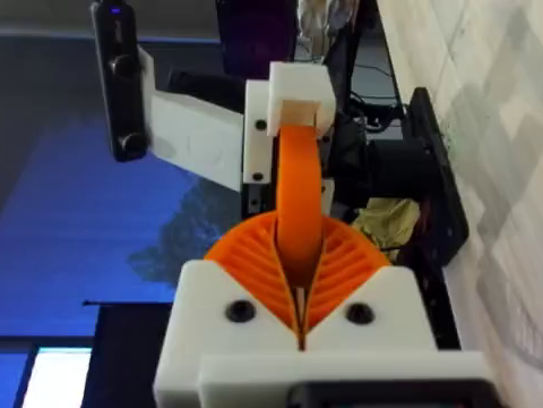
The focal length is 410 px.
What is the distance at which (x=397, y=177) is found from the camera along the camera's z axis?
0.41 metres

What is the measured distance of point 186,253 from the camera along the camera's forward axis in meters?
2.33

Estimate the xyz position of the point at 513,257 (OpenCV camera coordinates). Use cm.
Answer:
(17.3, 3.9, 29.0)

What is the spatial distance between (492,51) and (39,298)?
96.31 inches

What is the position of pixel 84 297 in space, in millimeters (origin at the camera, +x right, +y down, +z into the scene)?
(-984, 492, 2236)

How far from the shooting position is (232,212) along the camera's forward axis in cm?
242.8

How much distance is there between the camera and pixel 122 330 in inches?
72.00

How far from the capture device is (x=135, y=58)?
0.31 metres

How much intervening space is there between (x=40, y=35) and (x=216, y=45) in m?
1.26

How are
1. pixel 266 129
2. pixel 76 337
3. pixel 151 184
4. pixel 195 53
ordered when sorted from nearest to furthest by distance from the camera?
pixel 266 129
pixel 76 337
pixel 151 184
pixel 195 53

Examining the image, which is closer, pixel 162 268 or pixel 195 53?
pixel 162 268

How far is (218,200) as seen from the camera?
246.4cm

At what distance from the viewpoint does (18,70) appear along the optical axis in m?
2.88

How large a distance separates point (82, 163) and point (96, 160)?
0.09 metres

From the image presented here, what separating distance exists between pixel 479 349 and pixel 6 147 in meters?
2.94

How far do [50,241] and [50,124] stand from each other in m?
0.81

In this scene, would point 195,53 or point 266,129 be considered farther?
point 195,53

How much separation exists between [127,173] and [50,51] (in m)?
1.21

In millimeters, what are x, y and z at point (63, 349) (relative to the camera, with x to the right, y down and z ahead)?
(-1044, 734, 2147)

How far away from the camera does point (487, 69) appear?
330 millimetres

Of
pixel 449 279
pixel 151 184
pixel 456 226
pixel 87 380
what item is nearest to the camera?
pixel 456 226

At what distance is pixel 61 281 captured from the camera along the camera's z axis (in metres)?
2.27

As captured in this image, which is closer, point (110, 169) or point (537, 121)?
point (537, 121)
